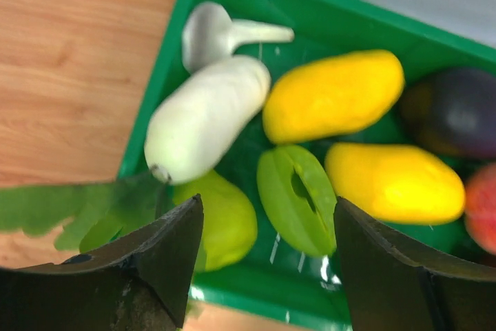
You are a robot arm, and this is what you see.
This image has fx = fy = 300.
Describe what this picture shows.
A dark two-fingered gripper is over a green tray of toy fruit and vegetables, including white, yellow, green, dark purple and red pieces, on a wood-grain surface.
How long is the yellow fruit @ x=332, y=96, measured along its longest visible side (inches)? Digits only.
4.6
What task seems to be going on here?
The gripper seems to be picking up or placing toy produce at the tray.
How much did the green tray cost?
Can't tell from the photo.
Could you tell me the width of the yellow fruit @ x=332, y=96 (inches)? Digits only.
2.4
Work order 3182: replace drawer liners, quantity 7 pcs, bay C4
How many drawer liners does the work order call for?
The work order calls for 7 pcs.
